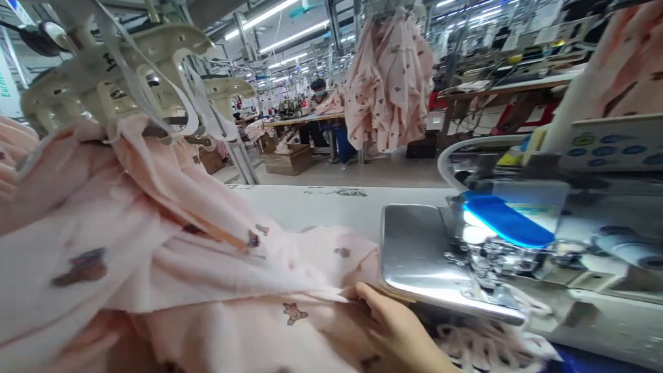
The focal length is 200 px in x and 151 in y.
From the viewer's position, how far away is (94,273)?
97 mm

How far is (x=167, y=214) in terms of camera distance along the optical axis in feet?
0.673

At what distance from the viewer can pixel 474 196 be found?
0.266m

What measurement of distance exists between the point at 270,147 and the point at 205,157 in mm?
949

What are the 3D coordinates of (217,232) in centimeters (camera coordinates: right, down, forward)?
(-14.1, 8.1, 23.1)

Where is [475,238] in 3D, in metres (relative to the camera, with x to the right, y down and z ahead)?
(0.138, 0.072, 0.286)

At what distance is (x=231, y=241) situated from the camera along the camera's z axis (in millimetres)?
241

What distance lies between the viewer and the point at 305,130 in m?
2.821

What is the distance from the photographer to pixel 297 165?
95.79 inches

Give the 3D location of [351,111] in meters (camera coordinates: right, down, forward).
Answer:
(0.127, -0.771, 1.793)

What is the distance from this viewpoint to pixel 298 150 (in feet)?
8.149

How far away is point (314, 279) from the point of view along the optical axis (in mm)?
360

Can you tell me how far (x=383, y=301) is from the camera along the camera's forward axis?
0.274 metres

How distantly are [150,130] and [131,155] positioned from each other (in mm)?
58
